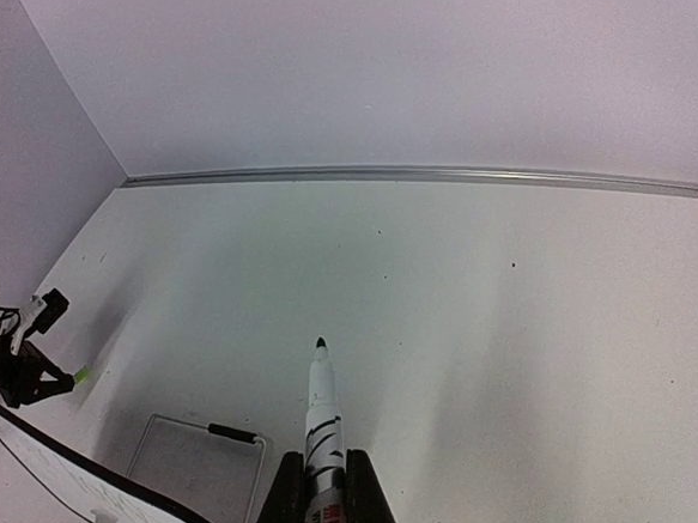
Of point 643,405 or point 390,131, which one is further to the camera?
point 390,131

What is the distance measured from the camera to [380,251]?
49.3cm

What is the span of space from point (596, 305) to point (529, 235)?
0.12 metres

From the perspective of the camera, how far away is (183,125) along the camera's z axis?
2.238 ft

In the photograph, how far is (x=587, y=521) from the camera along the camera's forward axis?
0.25 metres

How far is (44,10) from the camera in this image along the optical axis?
0.53m

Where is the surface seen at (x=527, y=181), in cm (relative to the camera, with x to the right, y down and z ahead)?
(24.0, -10.7, 51.3)

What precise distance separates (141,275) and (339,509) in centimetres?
59.0

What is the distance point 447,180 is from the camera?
54.9 cm

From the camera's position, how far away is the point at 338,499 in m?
0.09

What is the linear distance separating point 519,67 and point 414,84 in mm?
139

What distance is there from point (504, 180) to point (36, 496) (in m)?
0.75

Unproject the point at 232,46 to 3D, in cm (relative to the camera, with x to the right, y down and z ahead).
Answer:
(-16.7, -31.7, 53.2)

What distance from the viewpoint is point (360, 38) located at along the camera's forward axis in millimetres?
474

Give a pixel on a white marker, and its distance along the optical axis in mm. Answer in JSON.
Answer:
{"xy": [322, 413], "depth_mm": 109}

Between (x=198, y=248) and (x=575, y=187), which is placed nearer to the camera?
(x=575, y=187)

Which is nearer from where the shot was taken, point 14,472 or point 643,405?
point 643,405

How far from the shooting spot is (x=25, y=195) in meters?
0.62
